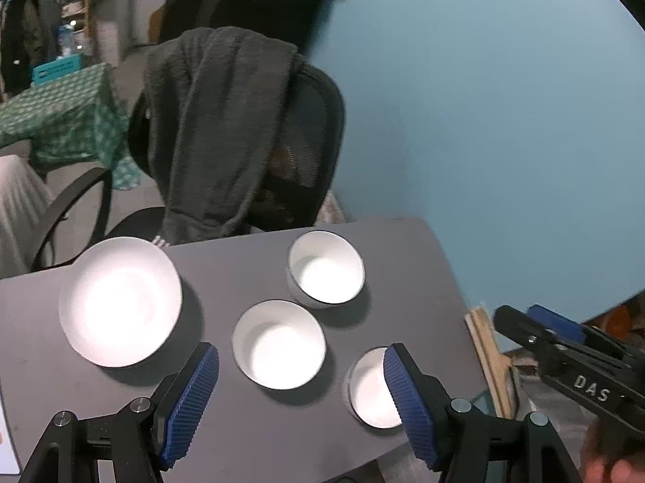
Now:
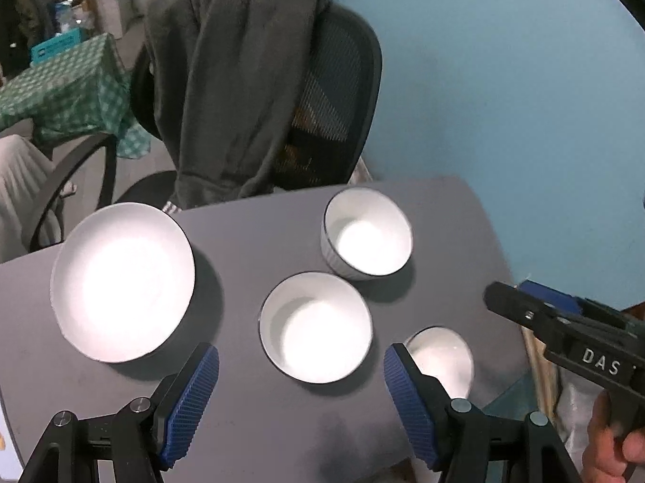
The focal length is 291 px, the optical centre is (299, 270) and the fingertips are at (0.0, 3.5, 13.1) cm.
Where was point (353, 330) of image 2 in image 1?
[310, 349]
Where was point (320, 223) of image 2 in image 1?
[285, 260]
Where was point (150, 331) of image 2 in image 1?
[142, 343]
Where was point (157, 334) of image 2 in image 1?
[148, 346]
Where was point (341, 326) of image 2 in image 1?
[300, 346]
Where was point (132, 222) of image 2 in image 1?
[130, 254]
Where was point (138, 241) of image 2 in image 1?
[135, 271]
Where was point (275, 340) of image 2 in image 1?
[246, 356]
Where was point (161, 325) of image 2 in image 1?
[151, 338]
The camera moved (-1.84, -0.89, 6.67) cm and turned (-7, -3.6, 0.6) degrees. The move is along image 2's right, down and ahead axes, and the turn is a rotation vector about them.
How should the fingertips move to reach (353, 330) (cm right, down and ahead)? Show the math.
In image 1: (310, 349)
Lens distortion: too large to triangulate
Estimated depth ≈ 29.2 cm
Right of the camera ≈ 5.5 cm
Down from the camera ≈ 6.2 cm
From the fingertips = (right, down, depth) − fingertips = (5.5, 6.2, 29.2) − (0.0, 3.5, 13.1) = (5.5, 2.7, 16.1) cm
Would closing now pinch that exact spot? no
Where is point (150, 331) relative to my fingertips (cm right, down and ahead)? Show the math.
In image 1: (142, 343)
Lens distortion: too large to triangulate
Estimated depth ≈ 26.8 cm
Right of the camera ≈ -15.5 cm
Down from the camera ≈ 6.4 cm
From the fingertips = (right, down, depth) − fingertips = (-15.5, 6.4, 26.8) − (0.0, 3.5, 13.1) = (-15.5, 2.9, 13.7) cm
Would closing now pinch that exact spot? no
